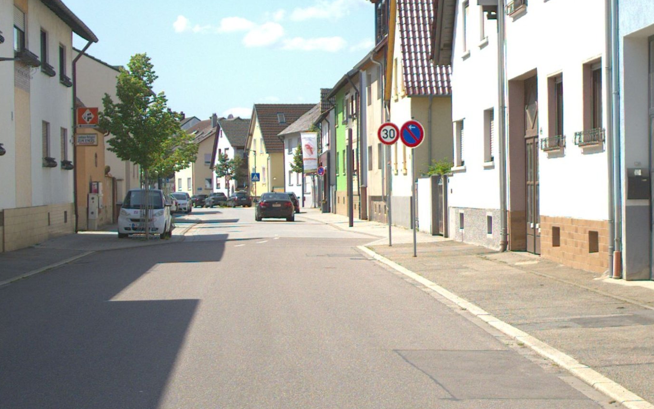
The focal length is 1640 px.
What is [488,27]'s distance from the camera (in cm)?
3988

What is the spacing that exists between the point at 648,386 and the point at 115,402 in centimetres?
407

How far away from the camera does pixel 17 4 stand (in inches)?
1599

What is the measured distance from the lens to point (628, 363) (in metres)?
13.9

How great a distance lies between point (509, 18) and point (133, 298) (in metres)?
15.8

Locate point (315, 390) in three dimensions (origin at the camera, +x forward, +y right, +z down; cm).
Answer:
(1257, -9, 142)

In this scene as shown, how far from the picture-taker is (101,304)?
2205 cm

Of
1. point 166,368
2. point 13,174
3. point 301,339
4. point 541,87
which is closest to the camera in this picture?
point 166,368

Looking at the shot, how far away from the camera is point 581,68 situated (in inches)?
1120

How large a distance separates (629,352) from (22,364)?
551 cm

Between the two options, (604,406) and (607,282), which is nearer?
(604,406)

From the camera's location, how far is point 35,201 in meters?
43.1

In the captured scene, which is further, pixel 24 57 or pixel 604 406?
pixel 24 57

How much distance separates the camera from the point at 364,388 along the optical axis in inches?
500

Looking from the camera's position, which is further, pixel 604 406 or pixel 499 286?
pixel 499 286

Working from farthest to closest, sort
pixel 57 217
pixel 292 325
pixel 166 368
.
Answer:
pixel 57 217, pixel 292 325, pixel 166 368

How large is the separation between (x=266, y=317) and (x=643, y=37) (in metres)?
8.06

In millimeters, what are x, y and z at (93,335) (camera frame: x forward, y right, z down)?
(17263, -2458, 1367)

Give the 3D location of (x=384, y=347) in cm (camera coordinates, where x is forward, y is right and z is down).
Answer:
(1592, 57, 138)

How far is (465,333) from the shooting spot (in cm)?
1728

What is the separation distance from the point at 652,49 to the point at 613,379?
38.5ft

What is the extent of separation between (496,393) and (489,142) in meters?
28.1

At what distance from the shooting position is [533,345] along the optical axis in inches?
638
